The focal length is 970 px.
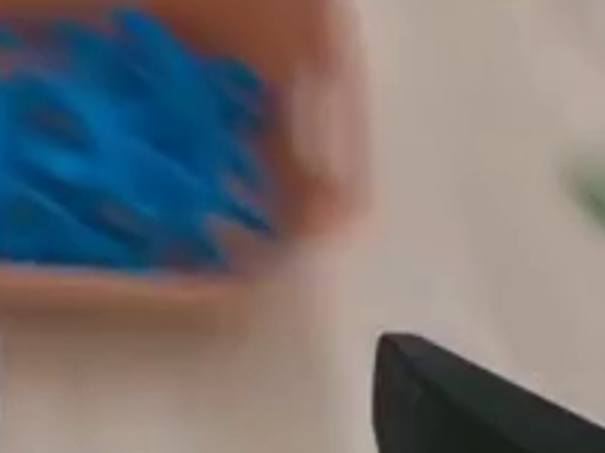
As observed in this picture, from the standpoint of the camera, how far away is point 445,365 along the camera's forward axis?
3.89 inches

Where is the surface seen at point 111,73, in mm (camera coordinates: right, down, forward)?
(-54, -43, 268)

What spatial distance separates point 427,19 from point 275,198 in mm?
105

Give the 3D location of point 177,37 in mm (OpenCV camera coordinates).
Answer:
(-38, -57, 288)

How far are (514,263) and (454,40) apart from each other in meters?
0.086

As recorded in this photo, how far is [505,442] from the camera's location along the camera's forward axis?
0.085 m

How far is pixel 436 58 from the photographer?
344mm

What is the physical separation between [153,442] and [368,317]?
7.4 centimetres

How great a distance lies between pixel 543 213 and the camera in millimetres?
323

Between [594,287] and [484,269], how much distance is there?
0.111 ft

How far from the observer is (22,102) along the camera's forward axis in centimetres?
25.5

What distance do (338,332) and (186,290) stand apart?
0.063 m

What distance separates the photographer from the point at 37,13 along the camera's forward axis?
0.919ft

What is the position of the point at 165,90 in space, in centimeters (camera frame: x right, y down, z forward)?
(-3.9, -3.8, 26.8)

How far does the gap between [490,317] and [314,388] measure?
60mm

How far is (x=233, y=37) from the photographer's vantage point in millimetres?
294

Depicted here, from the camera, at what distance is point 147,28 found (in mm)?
279

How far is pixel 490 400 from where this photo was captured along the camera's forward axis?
0.090 metres
